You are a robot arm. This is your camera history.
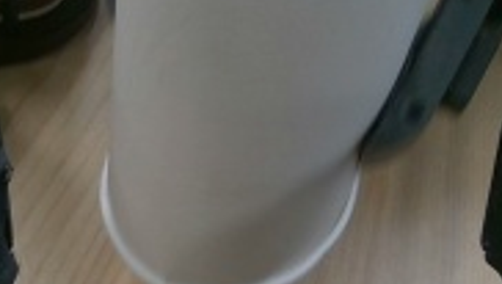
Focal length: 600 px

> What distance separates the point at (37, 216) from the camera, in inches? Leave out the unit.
8.5
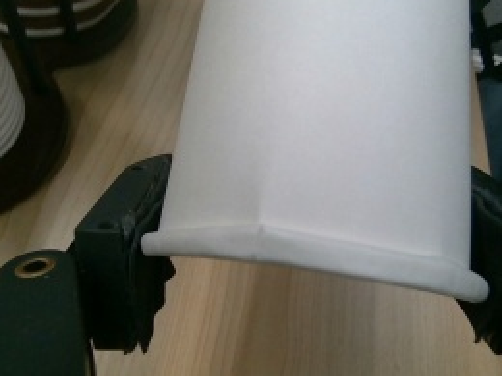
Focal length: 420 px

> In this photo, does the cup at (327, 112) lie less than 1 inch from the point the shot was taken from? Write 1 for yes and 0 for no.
0
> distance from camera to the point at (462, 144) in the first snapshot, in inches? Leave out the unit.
11.8
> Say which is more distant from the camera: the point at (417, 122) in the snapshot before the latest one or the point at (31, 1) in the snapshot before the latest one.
point at (31, 1) in the snapshot before the latest one
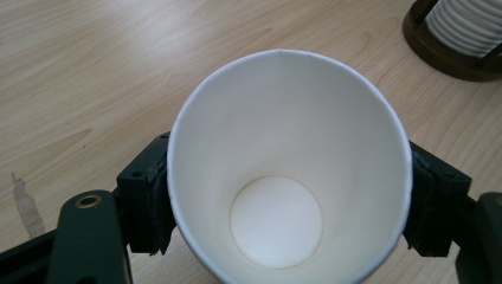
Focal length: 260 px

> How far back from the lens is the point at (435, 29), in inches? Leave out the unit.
8.9
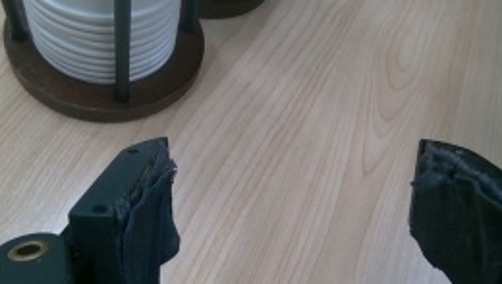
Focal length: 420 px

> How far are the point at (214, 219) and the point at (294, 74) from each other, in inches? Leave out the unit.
4.5
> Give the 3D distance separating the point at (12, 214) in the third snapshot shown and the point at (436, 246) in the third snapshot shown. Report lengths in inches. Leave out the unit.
8.3
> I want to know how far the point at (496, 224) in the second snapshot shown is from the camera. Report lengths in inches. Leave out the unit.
3.1
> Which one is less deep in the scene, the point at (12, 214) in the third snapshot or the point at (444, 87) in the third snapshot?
point at (12, 214) in the third snapshot
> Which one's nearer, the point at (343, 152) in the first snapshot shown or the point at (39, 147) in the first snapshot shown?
point at (343, 152) in the first snapshot shown
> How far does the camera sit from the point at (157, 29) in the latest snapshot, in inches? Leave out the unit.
8.1
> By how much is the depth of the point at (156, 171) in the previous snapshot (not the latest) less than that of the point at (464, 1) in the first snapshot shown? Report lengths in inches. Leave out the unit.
2.0
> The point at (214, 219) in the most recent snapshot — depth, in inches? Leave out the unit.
8.1
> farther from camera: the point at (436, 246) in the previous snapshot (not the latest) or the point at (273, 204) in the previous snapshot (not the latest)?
point at (273, 204) in the previous snapshot (not the latest)
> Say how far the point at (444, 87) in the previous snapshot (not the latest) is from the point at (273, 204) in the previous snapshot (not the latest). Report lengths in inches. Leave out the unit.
7.6
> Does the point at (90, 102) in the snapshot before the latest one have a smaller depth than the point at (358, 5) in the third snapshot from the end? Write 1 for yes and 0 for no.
0
